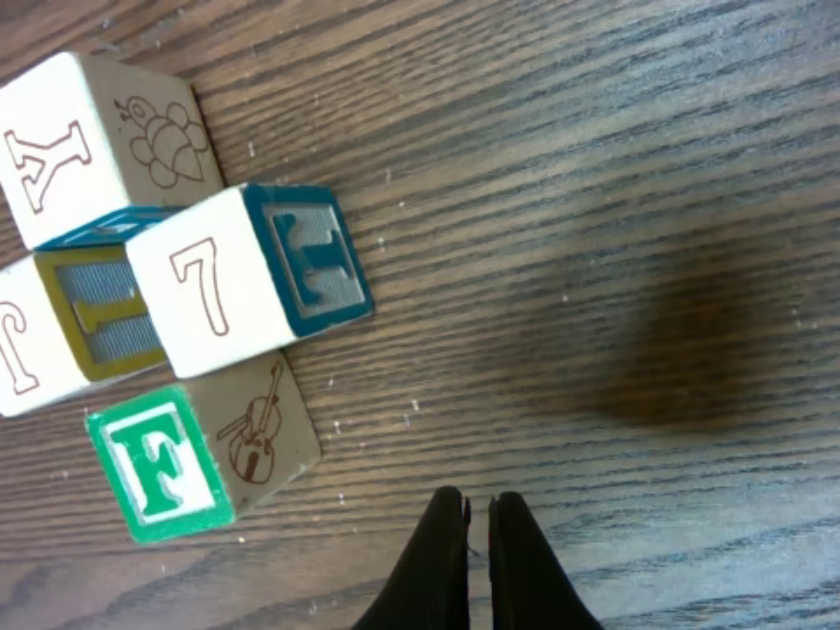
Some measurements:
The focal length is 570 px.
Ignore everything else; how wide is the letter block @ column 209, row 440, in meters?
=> About 0.029 m
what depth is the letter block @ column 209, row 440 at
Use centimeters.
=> About 11.1 cm
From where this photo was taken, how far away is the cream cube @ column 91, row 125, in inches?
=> About 4.2 in
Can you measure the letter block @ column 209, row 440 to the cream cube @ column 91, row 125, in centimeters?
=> About 6.4 cm
